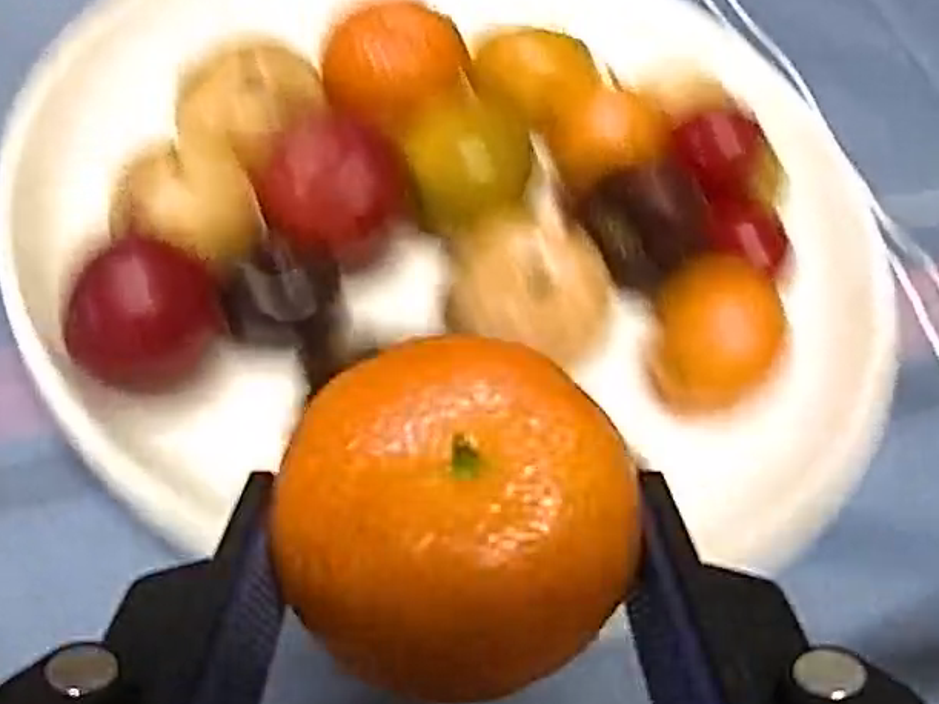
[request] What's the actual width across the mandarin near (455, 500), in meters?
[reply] about 0.043 meters
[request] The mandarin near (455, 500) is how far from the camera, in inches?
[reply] about 3.8 inches
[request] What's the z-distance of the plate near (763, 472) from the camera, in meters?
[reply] about 0.228 meters
